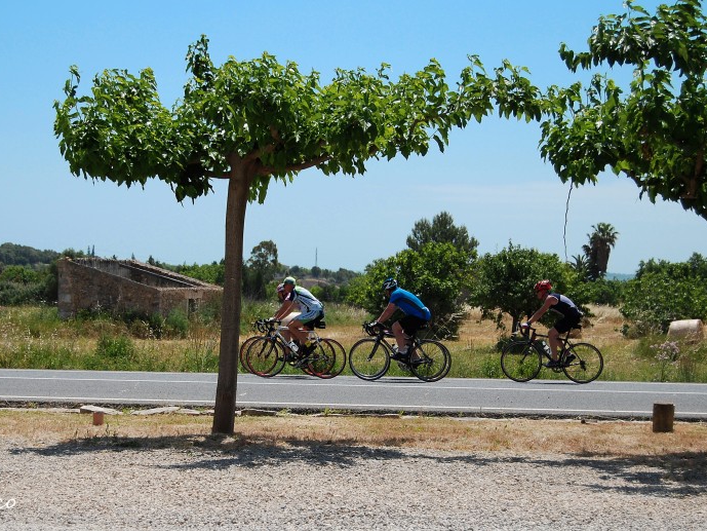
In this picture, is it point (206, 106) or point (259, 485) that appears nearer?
point (259, 485)

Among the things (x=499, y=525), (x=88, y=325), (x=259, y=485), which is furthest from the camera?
(x=88, y=325)

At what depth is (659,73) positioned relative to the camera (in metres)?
8.10

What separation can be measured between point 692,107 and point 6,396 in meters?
10.6

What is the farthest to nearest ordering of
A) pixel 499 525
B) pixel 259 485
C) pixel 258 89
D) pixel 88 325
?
pixel 88 325 → pixel 258 89 → pixel 259 485 → pixel 499 525

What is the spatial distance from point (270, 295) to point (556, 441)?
45246 millimetres

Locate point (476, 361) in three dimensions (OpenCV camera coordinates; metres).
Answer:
(2.72, 2.11, 20.58)

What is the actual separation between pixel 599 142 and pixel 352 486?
4.39 m

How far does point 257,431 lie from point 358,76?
13.4 feet

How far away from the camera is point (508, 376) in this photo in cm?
1747

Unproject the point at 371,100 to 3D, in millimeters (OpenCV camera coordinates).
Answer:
(179, -1601, 9045)

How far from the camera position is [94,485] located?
290 inches

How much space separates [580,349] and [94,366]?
9.73m

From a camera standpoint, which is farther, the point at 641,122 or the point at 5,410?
the point at 5,410

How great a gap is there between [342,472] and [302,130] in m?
3.46

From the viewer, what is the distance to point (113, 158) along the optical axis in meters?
9.59

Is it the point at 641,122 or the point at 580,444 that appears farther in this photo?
the point at 580,444

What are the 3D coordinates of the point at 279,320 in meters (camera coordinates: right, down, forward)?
(-1.38, 1.03, 17.43)

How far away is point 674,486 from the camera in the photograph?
7.74 metres

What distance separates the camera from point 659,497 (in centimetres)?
725

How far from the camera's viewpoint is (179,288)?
33918 millimetres

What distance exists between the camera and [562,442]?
10.2m

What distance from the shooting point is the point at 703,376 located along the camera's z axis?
18.4 m
